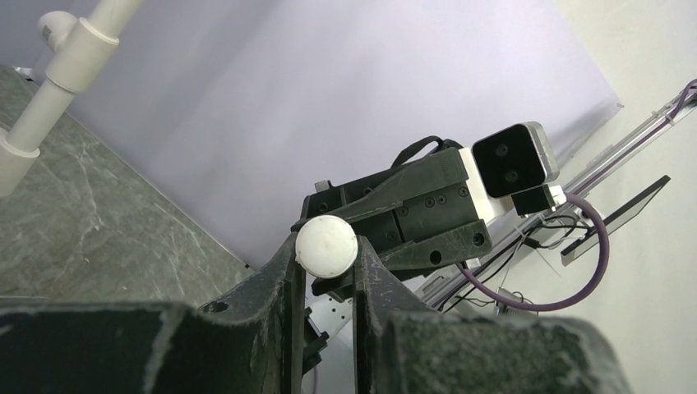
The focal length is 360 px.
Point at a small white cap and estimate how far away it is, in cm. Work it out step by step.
Pixel: (325, 241)
Edges: (295, 246), (357, 246)
Apparent size = 357 - 295 = 62 px
Actual size ≈ 1.8 cm
Distance = focal length * actual size / apparent size = 360 * 1.8 / 62 = 10.5 cm
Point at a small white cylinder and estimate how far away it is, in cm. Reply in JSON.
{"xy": [49, 103], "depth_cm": 33.7}
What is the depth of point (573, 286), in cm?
105.1
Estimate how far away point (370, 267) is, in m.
0.104
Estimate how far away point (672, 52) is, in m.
0.812
